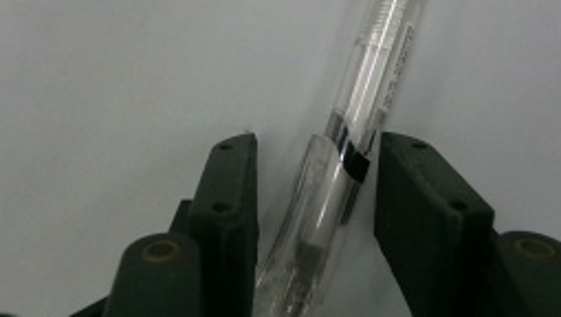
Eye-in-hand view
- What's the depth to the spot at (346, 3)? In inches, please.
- 4.4 inches
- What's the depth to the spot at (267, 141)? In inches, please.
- 4.4 inches
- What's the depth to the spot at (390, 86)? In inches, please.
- 4.3 inches
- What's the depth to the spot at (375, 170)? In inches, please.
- 4.4 inches
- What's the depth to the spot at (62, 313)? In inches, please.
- 4.4 inches
